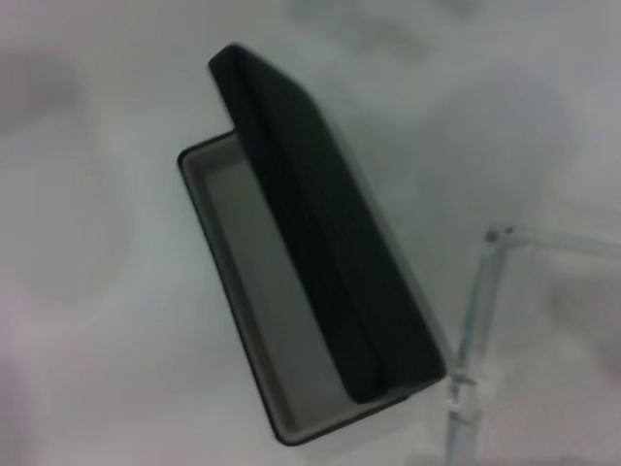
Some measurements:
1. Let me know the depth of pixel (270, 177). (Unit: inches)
9.0 in
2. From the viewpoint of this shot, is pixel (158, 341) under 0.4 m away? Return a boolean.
true
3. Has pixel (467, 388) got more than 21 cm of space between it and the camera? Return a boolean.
true
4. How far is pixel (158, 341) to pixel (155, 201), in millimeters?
77 mm
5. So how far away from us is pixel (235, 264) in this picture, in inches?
11.9 in
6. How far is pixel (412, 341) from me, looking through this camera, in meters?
0.238 m
